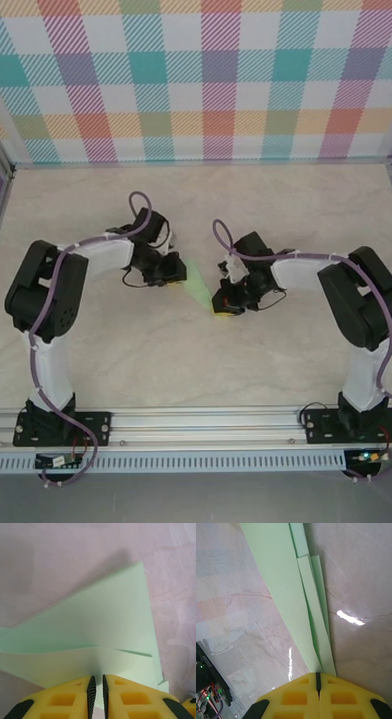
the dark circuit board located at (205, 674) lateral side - Left
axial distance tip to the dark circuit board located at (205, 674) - 20.5 cm
